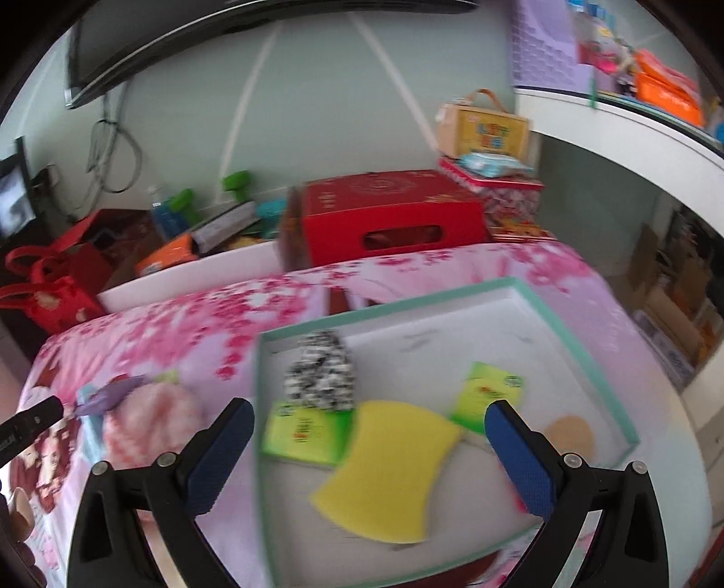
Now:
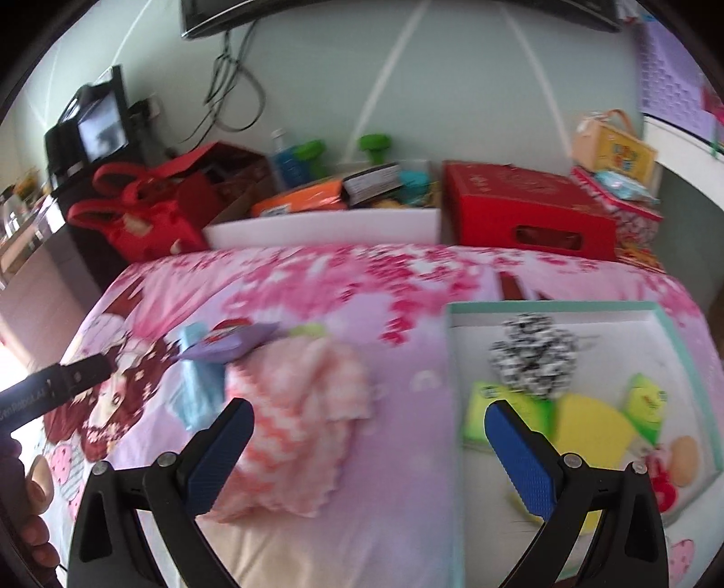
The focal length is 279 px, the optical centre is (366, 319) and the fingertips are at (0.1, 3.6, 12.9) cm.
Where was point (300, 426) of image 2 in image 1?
[138, 452]
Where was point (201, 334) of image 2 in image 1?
[91, 393]
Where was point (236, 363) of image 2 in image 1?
[109, 412]
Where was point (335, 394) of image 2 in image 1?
[173, 426]
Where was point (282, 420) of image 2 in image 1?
[129, 449]
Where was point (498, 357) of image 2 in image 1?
[283, 378]
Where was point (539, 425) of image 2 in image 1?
[332, 437]
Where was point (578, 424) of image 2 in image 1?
[377, 430]
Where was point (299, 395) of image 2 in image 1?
[145, 430]
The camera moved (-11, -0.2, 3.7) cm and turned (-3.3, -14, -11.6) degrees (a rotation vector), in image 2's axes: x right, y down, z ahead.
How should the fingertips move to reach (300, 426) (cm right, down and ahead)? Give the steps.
In image 1: (138, 452)
Lens distortion: too large to triangulate
Estimated depth ≈ 14.1 cm
Right of the camera ≈ -3.6 cm
Down from the camera ≈ 5.9 cm
From the fingertips = (right, down, depth) - fingertips = (-3.6, 5.9, 14.1) - (0.1, 3.6, 12.9) = (-3.7, 2.3, 1.2) cm
Between the fingers? no
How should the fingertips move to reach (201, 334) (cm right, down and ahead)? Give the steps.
In image 1: (91, 393)
Lens distortion: too large to triangulate
Estimated depth ≈ 20.9 cm
Right of the camera ≈ -14.2 cm
Down from the camera ≈ 1.3 cm
From the fingertips = (right, down, depth) - fingertips = (-14.2, 1.3, 20.9) - (0.1, 3.6, 12.9) = (-14.3, -2.3, 8.0) cm
Between the fingers? no
